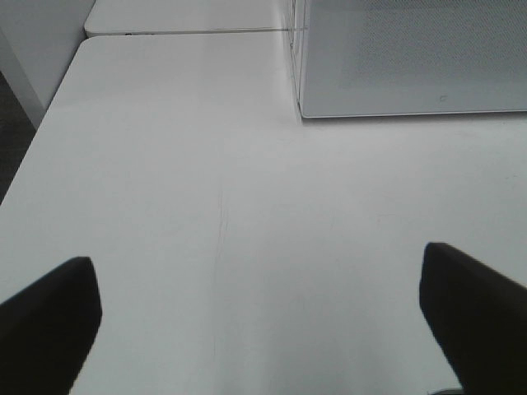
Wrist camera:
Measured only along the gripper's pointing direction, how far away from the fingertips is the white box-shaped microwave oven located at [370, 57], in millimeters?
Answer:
372 millimeters
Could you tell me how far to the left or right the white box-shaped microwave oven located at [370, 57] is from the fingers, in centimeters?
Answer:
12.7 centimeters to the right
